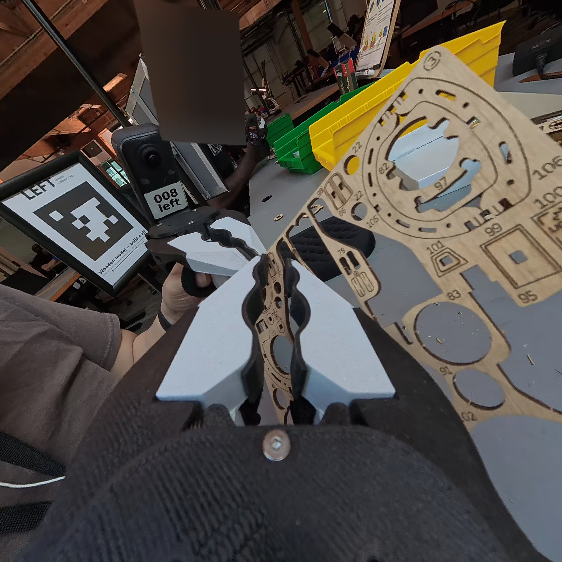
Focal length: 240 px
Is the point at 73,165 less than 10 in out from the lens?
Nope
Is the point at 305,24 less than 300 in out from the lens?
Yep
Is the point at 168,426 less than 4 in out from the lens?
Yep
